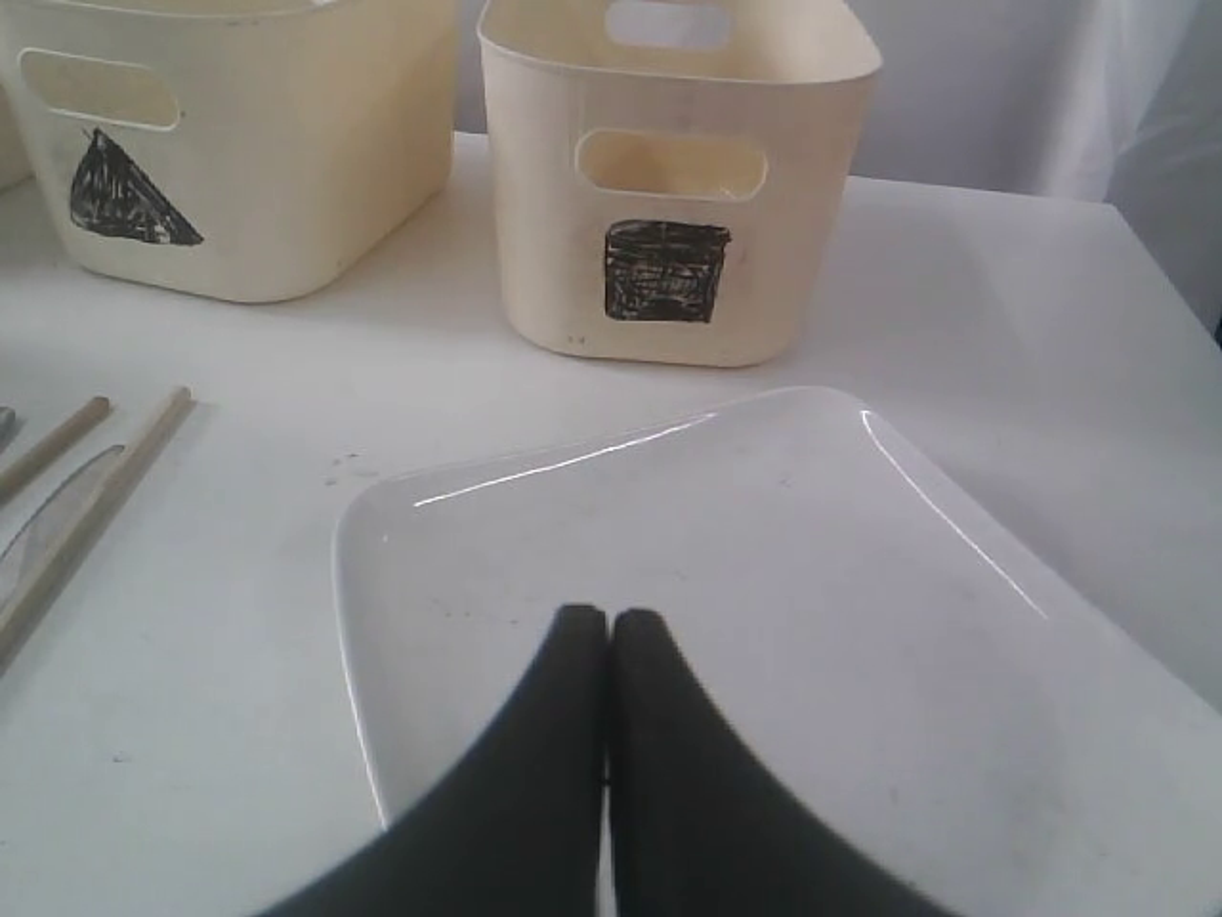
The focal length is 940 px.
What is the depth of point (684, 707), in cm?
9.1
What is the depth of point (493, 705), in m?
0.302
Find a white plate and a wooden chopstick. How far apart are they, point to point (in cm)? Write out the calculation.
White plate: at (913, 673), depth ≈ 32.0 cm
Wooden chopstick: at (48, 577), depth ≈ 33.4 cm
Offset across the image ≈ 30.1 cm
Depth offset = 33.4 - 32.0 = 1.4 cm
Total distance = sqrt(offset across the image^2 + depth offset^2) = sqrt(30.1^2 + 1.4^2) = 30.1 cm
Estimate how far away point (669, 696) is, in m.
0.093
